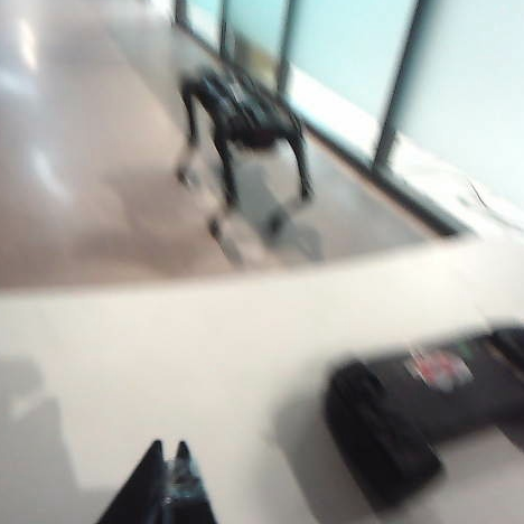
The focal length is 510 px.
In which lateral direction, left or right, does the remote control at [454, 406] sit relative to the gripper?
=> Right.
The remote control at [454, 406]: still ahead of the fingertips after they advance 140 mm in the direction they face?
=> Yes.
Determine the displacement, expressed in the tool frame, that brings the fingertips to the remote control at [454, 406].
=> 192 mm right, then 216 mm down, then 229 mm forward.
